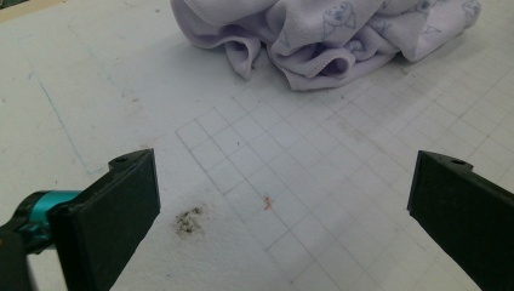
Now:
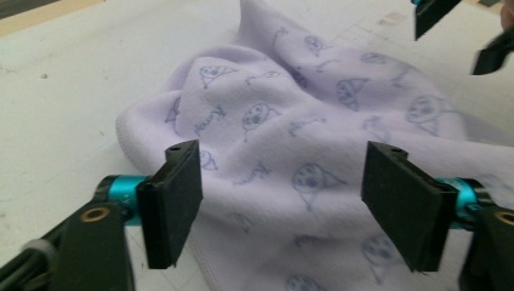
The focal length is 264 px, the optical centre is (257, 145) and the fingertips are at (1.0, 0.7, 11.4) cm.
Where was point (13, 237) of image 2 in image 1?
[144, 114]
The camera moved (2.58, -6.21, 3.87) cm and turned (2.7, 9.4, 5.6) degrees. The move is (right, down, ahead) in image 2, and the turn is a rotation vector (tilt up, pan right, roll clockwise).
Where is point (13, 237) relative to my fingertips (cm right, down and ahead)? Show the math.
Same point in image 1: (144, 114)
Lens distortion: small
Without the rotation = (144, 114) rotated by (-2.7, -9.4, -5.6) degrees = (87, 139)
Disparity in y = 139 - 237 = -98 px
Pixels from centre = 139 - 145 = -6 px
Depth = (focal length * move down - pixels from centre * move ahead) / disparity = (264 * (-6.21) - (-6) * 3.87) / (-98) = (-1639.44 - (-23.22)) / (-98) = -1616.22 / (-98) = 16.5 cm
Right of the camera = (x - centre x) * depth / focal length = (13 - 257) * 16.5 / 264 = -15.2 cm
Down from the camera = (y - centre y) * depth / focal length = (237 - 145) * 16.5 / 264 = 5.8 cm
Offset = (right, down, depth) - fingertips = (-15.2, 5.8, 16.5) - (1.0, 0.7, 11.4) = (-16.2, 5.1, 5.1) cm
Would the fingertips close on that exact spot? no
